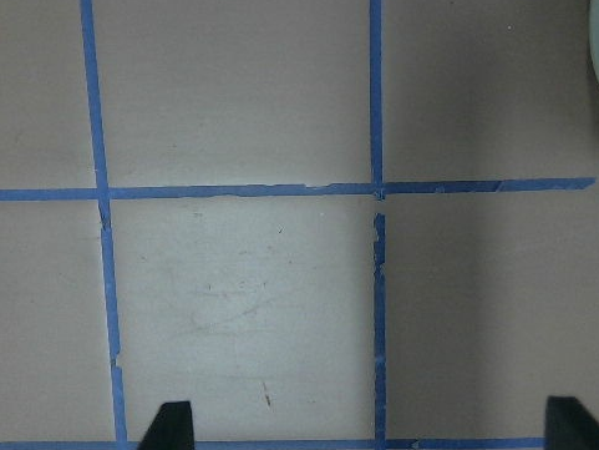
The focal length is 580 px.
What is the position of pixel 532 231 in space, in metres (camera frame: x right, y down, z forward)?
(0.201, 0.005, 0.493)

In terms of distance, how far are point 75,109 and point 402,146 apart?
10.97 inches

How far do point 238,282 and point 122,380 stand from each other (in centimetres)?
14.2

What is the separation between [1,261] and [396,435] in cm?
38.8

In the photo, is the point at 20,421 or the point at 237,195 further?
the point at 20,421

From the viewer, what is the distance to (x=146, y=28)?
0.476 meters

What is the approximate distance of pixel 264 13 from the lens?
469 millimetres

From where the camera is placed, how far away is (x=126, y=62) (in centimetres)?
48.2

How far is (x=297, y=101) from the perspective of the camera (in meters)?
0.482

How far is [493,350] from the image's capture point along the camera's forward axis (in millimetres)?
515

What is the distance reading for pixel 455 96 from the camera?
47.4 cm

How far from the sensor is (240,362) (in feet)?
1.733

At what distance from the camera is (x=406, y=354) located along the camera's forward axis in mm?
520

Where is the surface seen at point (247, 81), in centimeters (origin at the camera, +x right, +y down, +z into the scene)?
(-4.4, -12.0, 48.1)

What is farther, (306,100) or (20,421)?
(20,421)

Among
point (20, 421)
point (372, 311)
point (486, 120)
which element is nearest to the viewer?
point (486, 120)

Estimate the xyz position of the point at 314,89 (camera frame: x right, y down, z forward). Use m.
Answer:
(0.013, -0.114, 0.479)

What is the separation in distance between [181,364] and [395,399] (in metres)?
0.197

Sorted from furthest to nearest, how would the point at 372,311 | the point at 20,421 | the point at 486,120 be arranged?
the point at 20,421, the point at 372,311, the point at 486,120

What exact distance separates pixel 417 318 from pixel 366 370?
0.067 m

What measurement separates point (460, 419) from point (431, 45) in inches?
13.11

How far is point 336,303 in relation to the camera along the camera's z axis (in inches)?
20.23

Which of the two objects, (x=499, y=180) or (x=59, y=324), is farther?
(x=59, y=324)
